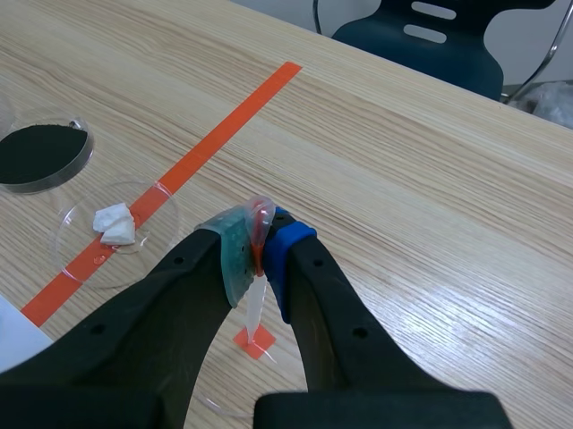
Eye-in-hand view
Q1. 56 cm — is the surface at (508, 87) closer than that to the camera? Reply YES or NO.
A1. NO

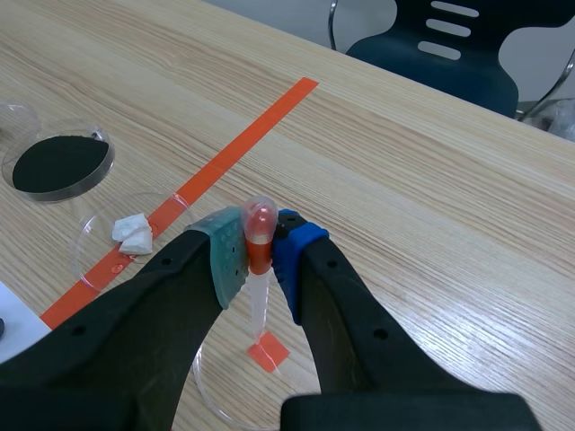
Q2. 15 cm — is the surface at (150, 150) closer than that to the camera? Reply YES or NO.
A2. NO

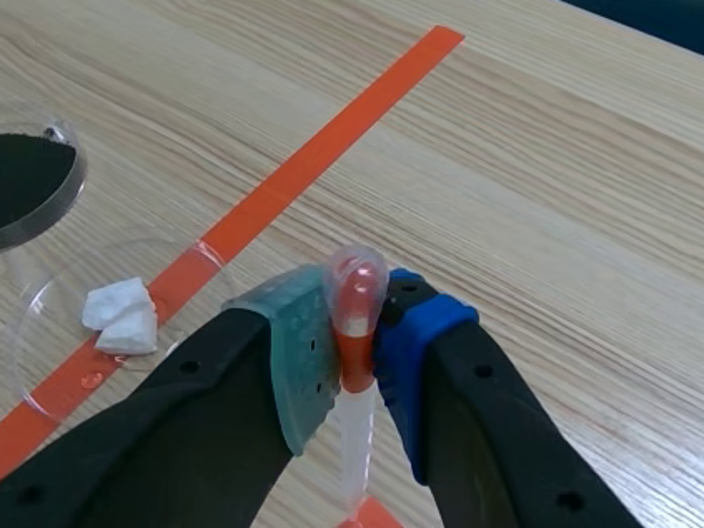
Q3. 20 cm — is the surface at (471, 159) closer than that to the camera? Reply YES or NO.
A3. NO

